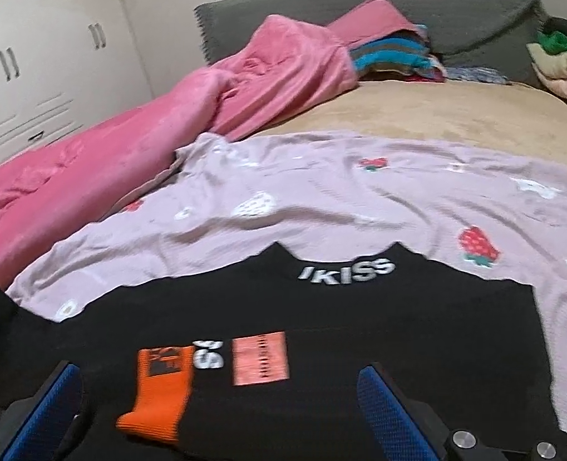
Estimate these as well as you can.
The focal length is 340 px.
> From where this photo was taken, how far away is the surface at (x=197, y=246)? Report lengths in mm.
409 mm
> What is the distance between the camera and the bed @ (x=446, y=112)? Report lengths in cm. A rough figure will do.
92 cm
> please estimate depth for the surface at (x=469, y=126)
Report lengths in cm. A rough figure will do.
78 cm
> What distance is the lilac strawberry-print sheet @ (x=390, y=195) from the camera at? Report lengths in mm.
469 mm
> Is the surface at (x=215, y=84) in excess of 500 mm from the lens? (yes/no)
Yes
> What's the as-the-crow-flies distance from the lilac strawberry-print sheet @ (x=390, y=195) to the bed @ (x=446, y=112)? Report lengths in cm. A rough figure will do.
65 cm
